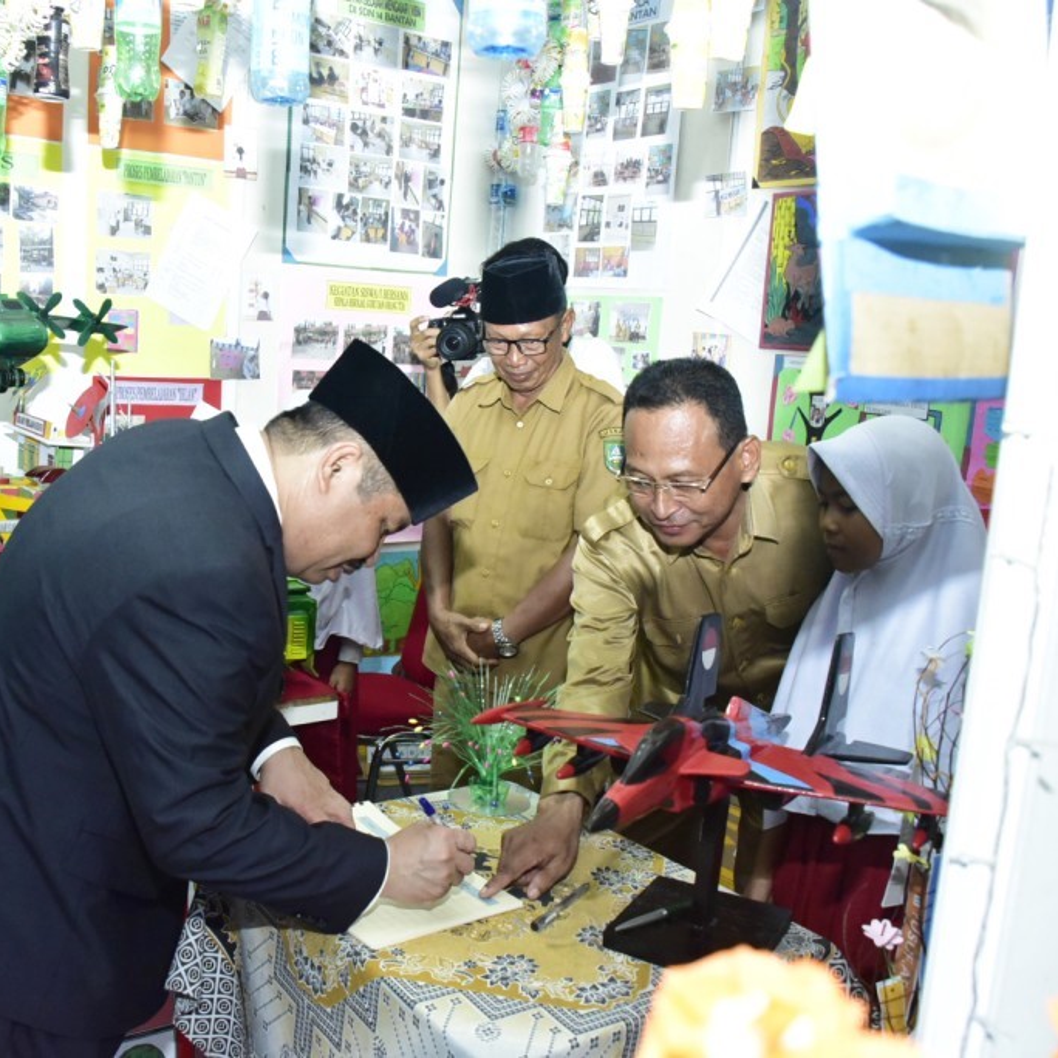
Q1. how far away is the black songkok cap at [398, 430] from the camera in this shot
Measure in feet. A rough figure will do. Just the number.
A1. 6

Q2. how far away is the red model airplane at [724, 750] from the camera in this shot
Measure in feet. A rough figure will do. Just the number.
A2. 6

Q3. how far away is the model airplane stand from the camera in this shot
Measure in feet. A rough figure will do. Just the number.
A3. 6

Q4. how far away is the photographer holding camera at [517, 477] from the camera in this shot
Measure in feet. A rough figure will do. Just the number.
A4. 10

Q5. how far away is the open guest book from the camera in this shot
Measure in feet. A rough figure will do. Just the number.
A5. 6

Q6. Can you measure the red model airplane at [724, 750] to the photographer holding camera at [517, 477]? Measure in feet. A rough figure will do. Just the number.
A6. 5

